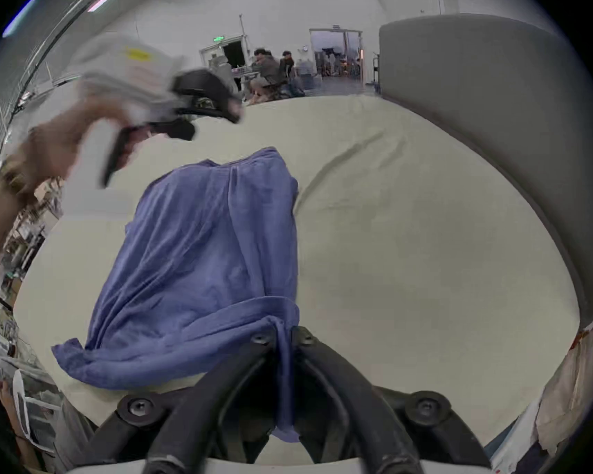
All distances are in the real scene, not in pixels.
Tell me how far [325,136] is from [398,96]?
28.96 inches

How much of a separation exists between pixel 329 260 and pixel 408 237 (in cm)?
11.5

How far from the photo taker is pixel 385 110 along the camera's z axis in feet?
2.293

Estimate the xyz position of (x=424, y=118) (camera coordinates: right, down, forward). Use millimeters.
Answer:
(575, -527, 652)

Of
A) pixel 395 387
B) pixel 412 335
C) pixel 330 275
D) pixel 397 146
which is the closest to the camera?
pixel 395 387

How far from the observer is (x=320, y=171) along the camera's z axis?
1.185ft

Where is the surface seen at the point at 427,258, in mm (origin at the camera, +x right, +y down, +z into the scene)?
(166, 26, 214)

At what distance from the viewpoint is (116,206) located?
16.31 inches

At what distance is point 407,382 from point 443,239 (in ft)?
0.636

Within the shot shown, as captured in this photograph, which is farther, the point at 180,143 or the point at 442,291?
the point at 180,143

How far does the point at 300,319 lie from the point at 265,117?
32.51 inches

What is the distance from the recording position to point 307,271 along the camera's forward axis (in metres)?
0.221

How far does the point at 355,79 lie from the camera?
541.0 centimetres

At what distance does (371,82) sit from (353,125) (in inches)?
283.13

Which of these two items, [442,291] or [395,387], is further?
[442,291]

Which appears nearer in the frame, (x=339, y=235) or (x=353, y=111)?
(x=339, y=235)

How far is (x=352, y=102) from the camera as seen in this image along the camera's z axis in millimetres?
836

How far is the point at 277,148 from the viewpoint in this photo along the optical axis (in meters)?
0.462

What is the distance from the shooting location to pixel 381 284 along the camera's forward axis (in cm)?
20.0

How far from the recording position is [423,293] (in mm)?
185

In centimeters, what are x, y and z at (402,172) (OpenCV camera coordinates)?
(21.4, -12.9, 34.6)

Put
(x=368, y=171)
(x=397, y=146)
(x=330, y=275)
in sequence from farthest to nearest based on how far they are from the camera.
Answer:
(x=397, y=146), (x=368, y=171), (x=330, y=275)

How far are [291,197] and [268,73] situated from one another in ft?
13.440
